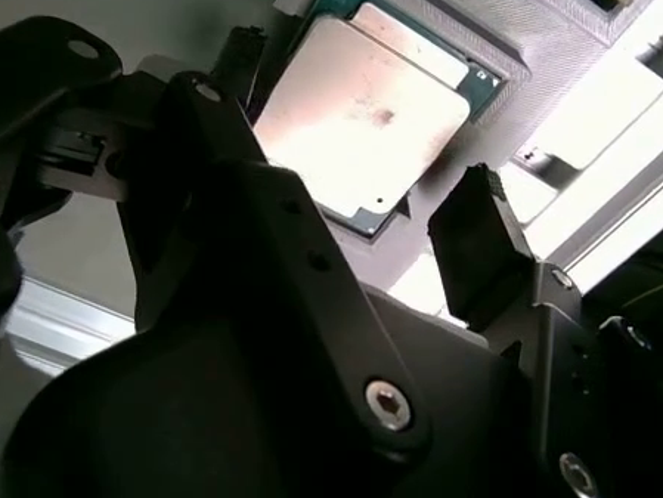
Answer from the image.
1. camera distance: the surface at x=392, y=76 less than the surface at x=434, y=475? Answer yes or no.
no
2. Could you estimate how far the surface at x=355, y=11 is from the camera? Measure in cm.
12.2 cm
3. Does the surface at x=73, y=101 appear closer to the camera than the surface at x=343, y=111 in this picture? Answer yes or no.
yes
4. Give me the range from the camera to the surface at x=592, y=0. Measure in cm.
11.0 cm
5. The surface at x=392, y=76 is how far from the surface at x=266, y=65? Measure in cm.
3.1 cm
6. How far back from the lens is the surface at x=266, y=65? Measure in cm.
14.0 cm
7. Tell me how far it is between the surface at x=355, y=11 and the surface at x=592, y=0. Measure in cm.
4.6 cm
